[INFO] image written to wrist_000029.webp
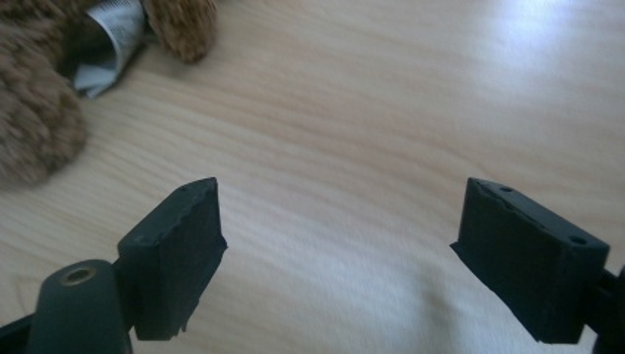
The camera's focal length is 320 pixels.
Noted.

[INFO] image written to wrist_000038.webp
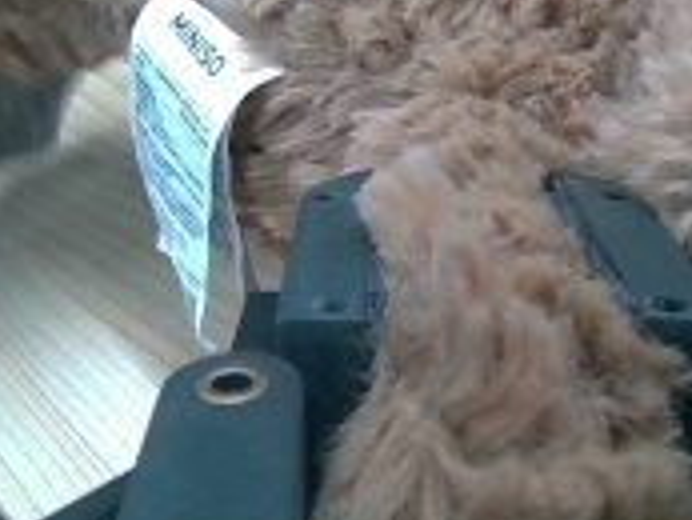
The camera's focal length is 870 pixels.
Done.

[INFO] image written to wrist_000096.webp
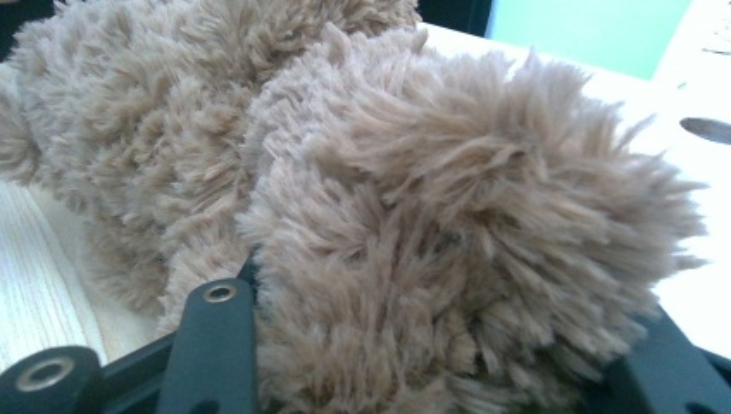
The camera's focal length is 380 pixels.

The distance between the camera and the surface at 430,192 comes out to 0.064 m.
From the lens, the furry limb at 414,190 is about 0.065 m away.
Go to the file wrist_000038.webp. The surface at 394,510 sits 0.066 m from the camera.
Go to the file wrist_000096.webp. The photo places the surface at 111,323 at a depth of 0.156 m.
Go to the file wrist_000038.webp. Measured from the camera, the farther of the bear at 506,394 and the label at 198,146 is the label.
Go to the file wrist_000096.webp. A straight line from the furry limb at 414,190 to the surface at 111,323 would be 0.155 m long.
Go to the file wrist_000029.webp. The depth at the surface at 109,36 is 0.190 m.
